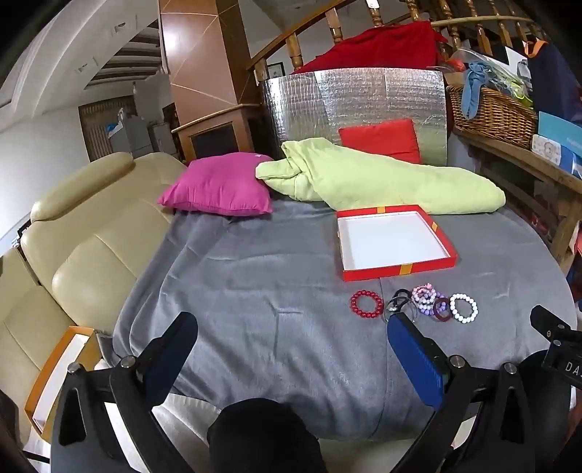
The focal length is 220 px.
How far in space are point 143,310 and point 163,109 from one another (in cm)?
525.2

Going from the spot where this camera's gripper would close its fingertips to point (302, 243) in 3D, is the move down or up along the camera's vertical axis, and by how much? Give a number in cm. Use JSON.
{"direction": "up", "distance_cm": 5.2}

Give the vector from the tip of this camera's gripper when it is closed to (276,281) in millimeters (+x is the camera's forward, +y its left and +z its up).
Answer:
(362, 31, -35)

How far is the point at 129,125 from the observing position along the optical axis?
116.15 inches

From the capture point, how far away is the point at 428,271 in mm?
413

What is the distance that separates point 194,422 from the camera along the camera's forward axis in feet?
0.902

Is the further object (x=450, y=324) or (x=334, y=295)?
(x=334, y=295)

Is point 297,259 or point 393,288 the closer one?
point 393,288

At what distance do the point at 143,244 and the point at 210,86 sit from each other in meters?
0.848

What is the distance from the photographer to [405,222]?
1.892ft

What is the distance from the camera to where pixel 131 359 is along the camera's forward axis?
0.064 m

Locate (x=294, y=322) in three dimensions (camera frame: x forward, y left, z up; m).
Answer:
(0.391, -0.007, -0.133)

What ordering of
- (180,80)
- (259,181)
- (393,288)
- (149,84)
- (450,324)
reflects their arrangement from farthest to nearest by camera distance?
1. (149,84)
2. (180,80)
3. (259,181)
4. (393,288)
5. (450,324)

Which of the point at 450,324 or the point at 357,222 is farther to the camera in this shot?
the point at 357,222

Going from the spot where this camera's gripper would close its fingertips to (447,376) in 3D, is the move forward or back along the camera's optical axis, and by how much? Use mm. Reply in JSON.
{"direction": "back", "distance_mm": 75}

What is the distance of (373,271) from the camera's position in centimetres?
43.2

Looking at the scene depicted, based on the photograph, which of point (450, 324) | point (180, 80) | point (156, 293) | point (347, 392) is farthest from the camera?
point (180, 80)

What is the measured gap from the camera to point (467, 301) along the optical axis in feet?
1.058

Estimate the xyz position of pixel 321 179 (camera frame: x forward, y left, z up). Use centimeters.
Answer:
(65.1, -9.3, 21.2)

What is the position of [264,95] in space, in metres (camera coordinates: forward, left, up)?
(1.026, 0.148, 0.862)

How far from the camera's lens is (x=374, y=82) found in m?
0.865

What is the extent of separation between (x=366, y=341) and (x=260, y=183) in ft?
1.950

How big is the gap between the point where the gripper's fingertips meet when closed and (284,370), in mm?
255

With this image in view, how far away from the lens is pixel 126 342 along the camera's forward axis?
40.3 cm

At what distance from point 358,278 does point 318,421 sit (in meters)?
0.287

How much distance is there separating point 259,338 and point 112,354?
41.6 centimetres

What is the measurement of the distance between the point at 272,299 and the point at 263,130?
3.486 ft
